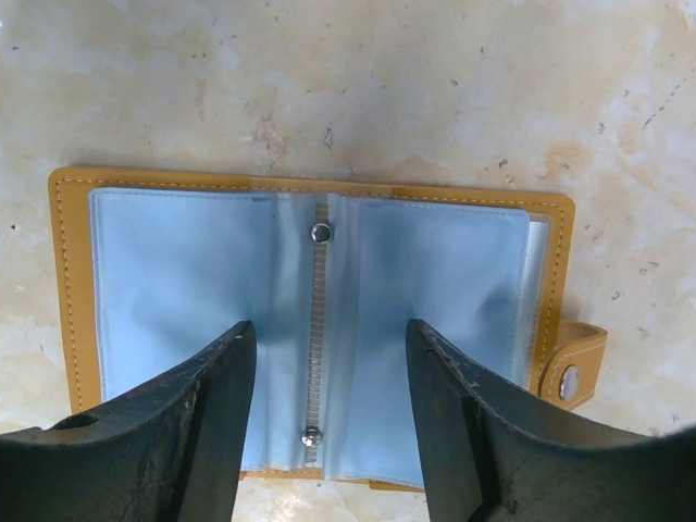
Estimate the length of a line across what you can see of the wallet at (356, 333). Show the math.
Physical size ≈ 17.0 cm
Endpoints: (61, 317), (602, 348)
Size in pixels = √((602 - 61)² + (348 - 317)²) = 542 px
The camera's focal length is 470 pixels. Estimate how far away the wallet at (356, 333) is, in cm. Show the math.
Distance = focal length · physical size / size in pixels = 470 · 17.0 / 542 = 14.7 cm
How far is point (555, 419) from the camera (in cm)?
7.5
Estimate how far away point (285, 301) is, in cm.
15.1
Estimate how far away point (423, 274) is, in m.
0.15
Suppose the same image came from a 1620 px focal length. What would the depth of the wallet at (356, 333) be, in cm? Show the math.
Distance = focal length · physical size / size in pixels = 1620 · 17.0 / 542 = 50.8 cm
